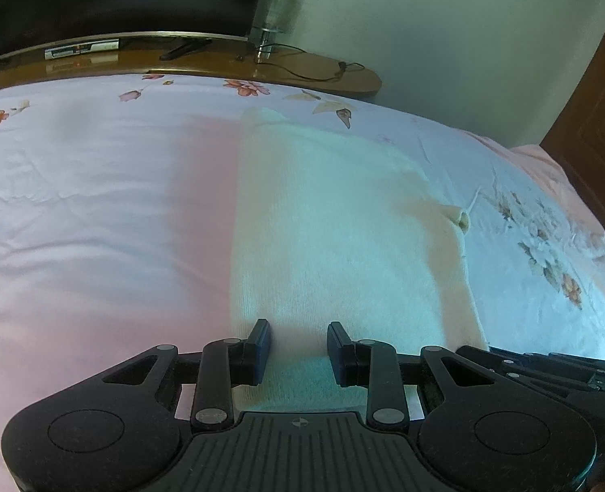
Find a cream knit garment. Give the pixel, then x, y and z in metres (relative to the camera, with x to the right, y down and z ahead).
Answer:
(333, 227), at (0.020, -0.012, 0.198)

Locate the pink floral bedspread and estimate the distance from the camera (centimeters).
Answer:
(97, 218), 18.8 centimeters

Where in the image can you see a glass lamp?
(278, 5)

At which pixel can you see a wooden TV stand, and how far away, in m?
(300, 69), 0.802 m

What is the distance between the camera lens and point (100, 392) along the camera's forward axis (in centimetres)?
5.9

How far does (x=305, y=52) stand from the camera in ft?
3.222

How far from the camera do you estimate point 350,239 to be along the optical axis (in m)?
0.197

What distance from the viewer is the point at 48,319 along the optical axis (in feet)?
0.426

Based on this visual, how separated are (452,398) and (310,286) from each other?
0.367 ft

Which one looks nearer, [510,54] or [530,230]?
[530,230]

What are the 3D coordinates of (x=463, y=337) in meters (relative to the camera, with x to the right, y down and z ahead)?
(0.110, 0.061, 0.179)

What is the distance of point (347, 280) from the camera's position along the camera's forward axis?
0.178 meters

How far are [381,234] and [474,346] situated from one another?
0.337ft

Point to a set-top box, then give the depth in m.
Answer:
(82, 50), 0.592 m

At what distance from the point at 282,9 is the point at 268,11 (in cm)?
4.6

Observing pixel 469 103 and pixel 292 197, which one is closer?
pixel 292 197

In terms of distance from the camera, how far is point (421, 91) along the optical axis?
1.163 m

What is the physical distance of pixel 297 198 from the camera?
201 mm

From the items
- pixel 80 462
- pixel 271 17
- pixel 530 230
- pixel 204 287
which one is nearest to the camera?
pixel 80 462

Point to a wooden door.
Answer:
[595, 110]

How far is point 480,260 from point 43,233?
0.414 meters

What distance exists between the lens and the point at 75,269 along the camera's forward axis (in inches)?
6.17

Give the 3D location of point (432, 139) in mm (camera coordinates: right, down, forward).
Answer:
(234, -194, 489)
